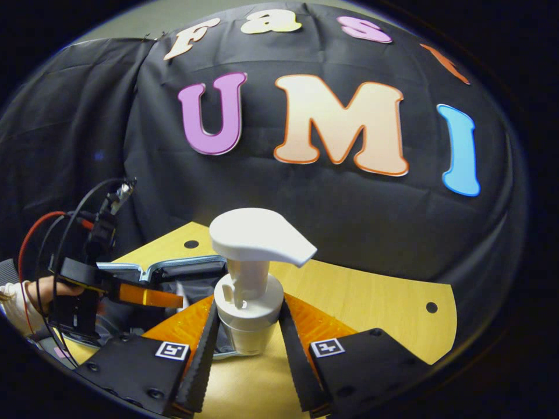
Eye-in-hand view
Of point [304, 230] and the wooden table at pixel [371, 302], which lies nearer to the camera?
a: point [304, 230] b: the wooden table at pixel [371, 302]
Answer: b
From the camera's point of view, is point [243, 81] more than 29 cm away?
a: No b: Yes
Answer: b
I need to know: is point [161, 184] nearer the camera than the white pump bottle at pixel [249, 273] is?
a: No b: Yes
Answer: a
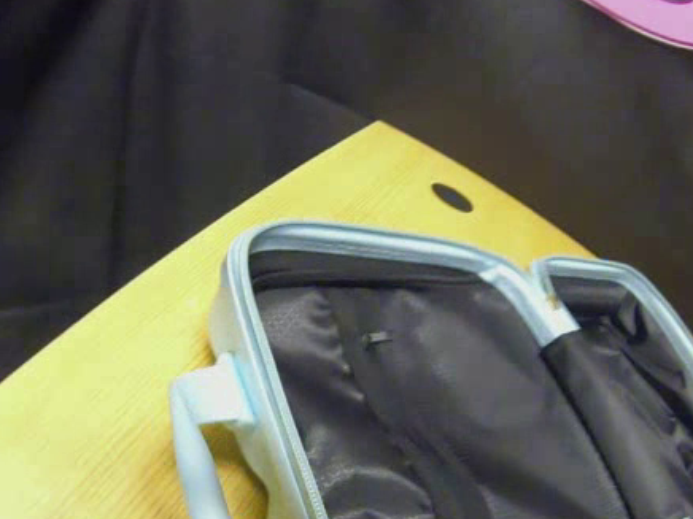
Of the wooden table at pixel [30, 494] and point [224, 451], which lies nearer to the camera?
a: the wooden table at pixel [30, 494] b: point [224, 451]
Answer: a
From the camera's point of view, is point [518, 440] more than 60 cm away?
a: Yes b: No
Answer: b
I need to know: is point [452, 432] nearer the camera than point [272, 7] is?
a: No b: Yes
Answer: b
